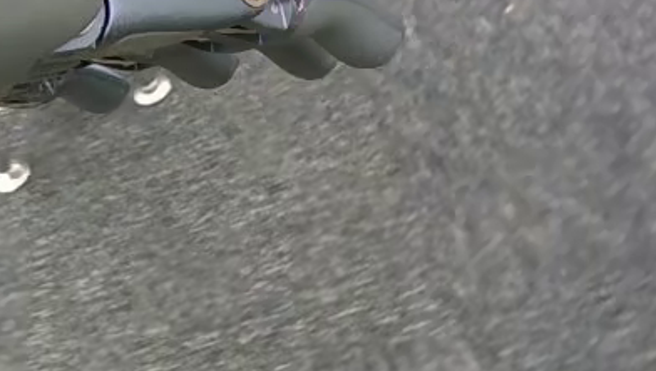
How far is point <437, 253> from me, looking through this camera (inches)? 31.6 in
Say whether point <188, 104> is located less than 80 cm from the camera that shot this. No
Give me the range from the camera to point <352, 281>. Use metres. 0.798 m
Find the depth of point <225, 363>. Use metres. 0.759 m
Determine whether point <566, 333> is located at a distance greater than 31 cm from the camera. Yes
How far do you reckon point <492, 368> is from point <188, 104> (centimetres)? 52.6 cm
